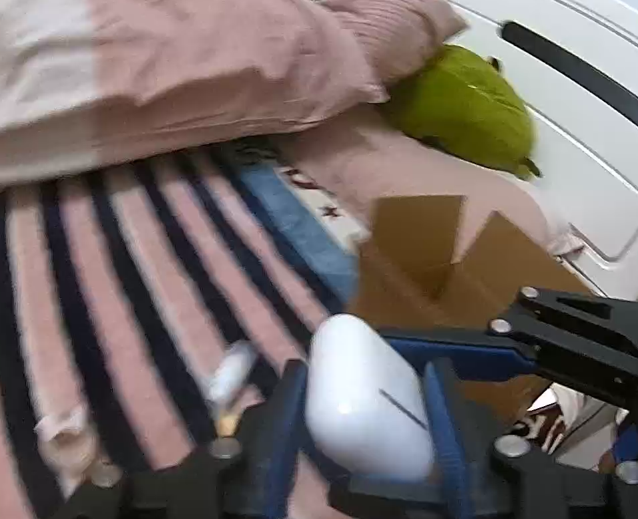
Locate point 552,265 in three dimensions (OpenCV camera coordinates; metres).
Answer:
(0.213, 0.005, 0.331)

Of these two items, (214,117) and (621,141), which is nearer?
(214,117)

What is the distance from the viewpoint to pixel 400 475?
0.302 ft

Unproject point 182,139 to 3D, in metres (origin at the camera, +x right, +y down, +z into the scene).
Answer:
(-0.184, -0.158, 0.508)

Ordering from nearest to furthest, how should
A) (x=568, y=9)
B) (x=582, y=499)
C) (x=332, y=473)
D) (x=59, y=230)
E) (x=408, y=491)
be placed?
(x=582, y=499), (x=408, y=491), (x=332, y=473), (x=59, y=230), (x=568, y=9)

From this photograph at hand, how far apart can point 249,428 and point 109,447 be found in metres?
0.23

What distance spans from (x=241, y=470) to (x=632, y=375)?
0.13m

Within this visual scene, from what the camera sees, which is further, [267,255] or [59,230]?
[267,255]

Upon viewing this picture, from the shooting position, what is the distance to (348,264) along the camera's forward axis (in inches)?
20.70

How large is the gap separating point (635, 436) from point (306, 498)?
0.23m

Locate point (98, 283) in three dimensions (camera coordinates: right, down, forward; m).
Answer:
(-0.215, 0.022, 0.356)

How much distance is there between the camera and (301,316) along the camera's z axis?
1.399 feet

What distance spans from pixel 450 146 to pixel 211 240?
0.52 m

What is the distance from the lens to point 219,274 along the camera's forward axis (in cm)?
42.8

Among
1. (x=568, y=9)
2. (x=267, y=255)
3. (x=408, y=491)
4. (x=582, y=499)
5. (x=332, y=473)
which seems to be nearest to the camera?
(x=582, y=499)

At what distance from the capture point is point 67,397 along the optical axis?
25.7cm

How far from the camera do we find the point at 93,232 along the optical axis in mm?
405

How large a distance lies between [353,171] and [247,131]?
176 mm

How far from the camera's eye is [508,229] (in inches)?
14.22

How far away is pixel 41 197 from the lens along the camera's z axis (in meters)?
0.41

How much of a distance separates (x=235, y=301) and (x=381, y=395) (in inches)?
12.89

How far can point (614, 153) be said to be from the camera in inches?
25.77
